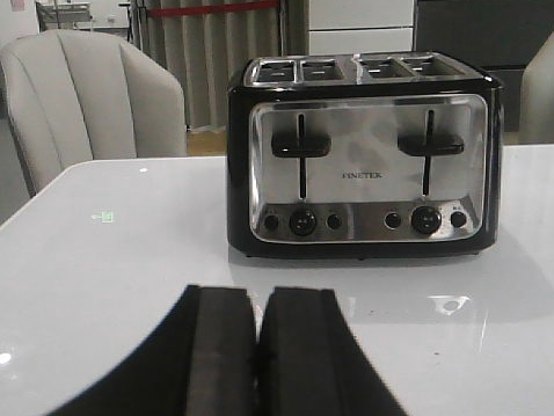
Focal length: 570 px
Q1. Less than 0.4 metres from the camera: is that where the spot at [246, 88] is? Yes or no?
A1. No

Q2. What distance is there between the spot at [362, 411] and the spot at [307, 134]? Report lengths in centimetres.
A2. Just about 45.8 centimetres.

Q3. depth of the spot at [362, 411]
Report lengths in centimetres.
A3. It's about 7.9 centimetres away.

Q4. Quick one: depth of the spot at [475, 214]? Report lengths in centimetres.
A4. It's 55.0 centimetres away.

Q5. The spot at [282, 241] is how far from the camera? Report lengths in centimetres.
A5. Roughly 55.9 centimetres.

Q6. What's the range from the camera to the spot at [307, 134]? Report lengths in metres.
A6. About 0.527 metres from the camera.

